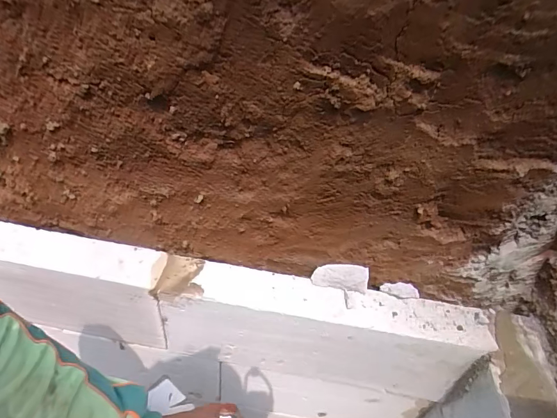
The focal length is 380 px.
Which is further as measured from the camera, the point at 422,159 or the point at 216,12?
the point at 422,159

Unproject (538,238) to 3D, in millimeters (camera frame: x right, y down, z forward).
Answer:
(388, 44, 567)

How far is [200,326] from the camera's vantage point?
0.639m

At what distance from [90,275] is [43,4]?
1.215ft

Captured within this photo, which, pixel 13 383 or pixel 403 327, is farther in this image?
pixel 403 327

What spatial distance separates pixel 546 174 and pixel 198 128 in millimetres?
455

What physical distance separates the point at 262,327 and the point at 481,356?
33.8 centimetres

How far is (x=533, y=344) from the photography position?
57.8cm

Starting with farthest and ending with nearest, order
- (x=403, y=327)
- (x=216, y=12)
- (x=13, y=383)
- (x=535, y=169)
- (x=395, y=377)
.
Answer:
1. (x=395, y=377)
2. (x=403, y=327)
3. (x=535, y=169)
4. (x=216, y=12)
5. (x=13, y=383)

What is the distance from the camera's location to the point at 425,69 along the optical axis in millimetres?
426

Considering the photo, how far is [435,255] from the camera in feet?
1.951

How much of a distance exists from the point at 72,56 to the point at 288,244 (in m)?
0.388

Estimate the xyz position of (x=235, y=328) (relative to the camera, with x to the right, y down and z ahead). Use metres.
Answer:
(-0.072, 0.197, 0.631)

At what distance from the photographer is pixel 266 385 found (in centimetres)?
75.2

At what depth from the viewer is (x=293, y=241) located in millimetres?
602

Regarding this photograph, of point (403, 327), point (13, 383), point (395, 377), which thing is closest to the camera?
point (13, 383)

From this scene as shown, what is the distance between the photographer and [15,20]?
17.73 inches

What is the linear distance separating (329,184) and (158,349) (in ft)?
1.508

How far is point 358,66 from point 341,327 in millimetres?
377

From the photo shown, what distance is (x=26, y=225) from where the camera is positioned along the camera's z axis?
25.57 inches

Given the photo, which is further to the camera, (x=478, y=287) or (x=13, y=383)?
(x=478, y=287)

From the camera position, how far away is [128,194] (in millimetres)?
583

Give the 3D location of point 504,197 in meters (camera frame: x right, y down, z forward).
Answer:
(0.309, -0.016, 0.519)
